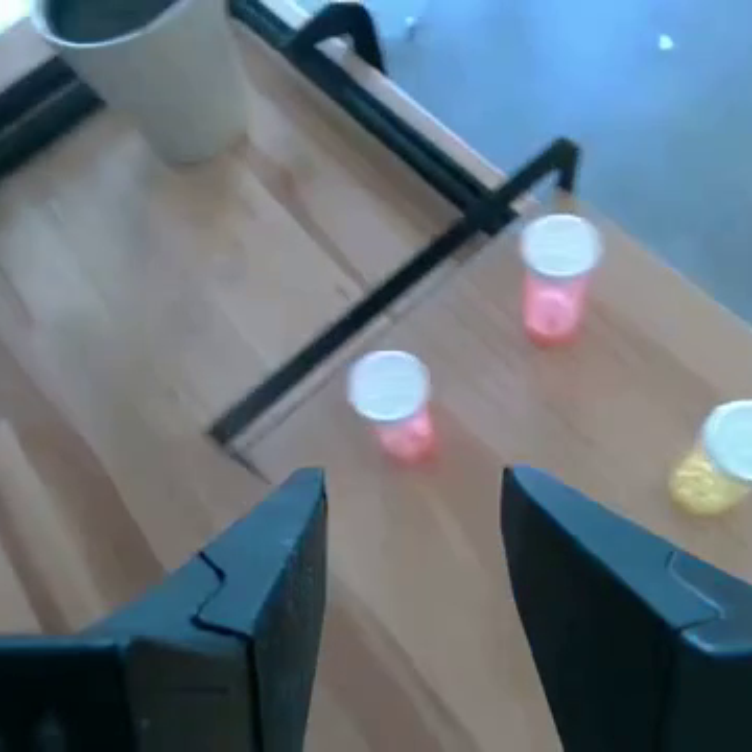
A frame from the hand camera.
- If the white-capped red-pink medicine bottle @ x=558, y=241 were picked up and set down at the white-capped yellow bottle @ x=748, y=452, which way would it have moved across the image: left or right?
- Right
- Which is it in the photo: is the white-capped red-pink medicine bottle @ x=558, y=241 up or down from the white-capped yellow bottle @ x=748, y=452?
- Up
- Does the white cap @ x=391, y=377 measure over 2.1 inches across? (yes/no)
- No
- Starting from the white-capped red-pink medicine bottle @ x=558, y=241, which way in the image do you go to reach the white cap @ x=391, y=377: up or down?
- Down
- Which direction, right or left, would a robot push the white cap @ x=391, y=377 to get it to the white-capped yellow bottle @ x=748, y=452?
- Right
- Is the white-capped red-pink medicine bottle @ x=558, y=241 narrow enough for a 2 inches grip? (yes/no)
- Yes
